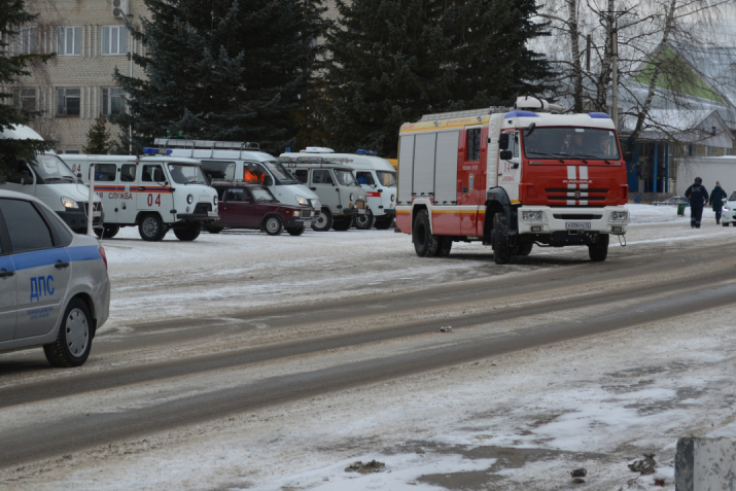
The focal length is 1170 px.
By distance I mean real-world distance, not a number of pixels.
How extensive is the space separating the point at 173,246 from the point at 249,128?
65.2 ft

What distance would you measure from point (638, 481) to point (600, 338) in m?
6.62

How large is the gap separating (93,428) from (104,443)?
505 millimetres

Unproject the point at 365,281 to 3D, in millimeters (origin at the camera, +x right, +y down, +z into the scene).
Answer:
(-35, 607, 19714)

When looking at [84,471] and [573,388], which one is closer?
[84,471]

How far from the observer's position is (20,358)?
11.2 m

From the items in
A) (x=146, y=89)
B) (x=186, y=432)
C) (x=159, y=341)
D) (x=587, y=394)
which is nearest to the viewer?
(x=186, y=432)

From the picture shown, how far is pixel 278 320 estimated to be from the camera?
1427cm

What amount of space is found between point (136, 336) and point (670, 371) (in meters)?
5.79

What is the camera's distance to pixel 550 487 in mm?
6141

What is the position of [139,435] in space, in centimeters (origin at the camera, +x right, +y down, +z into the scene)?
(-146, 122, 747)

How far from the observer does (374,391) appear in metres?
9.14

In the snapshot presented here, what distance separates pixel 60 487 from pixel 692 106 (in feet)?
154

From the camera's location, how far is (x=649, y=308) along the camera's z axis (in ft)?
50.1

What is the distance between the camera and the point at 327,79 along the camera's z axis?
4918 cm

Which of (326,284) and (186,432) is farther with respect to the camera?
(326,284)

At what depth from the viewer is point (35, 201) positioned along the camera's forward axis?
34.4 feet

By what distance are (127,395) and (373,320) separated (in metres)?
5.47

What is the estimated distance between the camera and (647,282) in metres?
19.0

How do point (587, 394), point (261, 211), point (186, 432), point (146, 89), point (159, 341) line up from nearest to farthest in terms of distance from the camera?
point (186, 432) → point (587, 394) → point (159, 341) → point (261, 211) → point (146, 89)

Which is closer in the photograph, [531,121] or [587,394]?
[587,394]

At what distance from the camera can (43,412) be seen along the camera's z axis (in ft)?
27.3

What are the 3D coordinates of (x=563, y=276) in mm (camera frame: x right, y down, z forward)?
(3404, 537, 20373)
